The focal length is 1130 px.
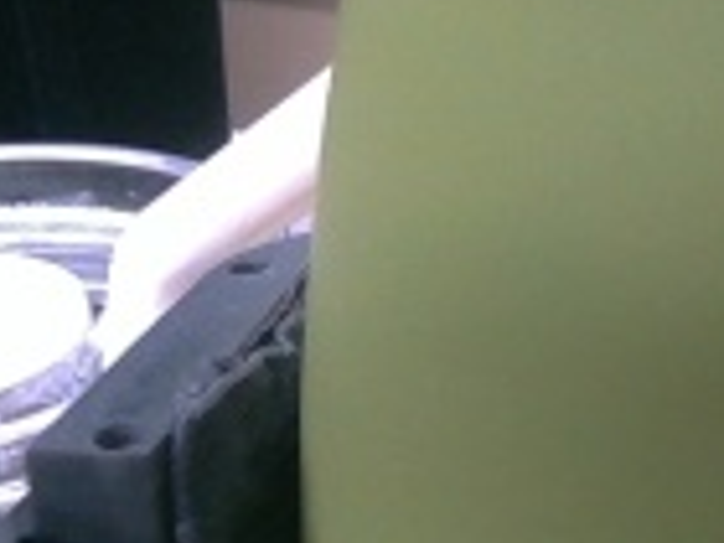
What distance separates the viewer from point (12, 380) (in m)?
0.153

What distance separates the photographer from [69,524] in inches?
2.94

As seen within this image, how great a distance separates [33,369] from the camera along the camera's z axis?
155 millimetres

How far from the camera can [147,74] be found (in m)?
1.464

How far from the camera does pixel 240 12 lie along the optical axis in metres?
1.805

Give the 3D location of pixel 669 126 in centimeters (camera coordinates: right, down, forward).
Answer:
(1.5, -0.7, 5.2)

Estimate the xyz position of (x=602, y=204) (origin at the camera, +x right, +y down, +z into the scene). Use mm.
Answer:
(12, -3, 54)

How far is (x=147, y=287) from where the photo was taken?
150 mm

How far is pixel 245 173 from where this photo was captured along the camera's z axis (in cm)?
14.2

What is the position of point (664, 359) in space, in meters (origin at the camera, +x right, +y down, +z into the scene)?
(0.015, 0.004, 0.055)

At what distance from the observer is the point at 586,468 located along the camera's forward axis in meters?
0.059

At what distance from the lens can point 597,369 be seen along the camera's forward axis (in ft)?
0.187
